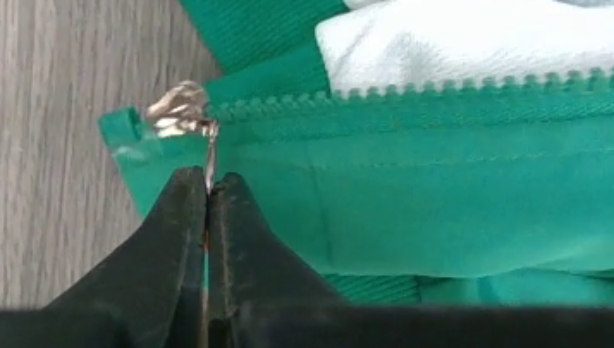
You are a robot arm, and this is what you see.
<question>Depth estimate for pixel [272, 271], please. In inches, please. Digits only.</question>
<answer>3.7</answer>
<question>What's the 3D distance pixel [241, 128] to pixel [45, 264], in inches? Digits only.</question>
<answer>3.5</answer>
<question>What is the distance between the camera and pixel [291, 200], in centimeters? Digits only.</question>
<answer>16.1</answer>
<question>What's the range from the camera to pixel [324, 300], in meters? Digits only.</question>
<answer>0.085</answer>
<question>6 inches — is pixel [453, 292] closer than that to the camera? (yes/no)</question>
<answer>no</answer>
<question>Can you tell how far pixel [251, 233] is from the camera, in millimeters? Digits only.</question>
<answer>108</answer>
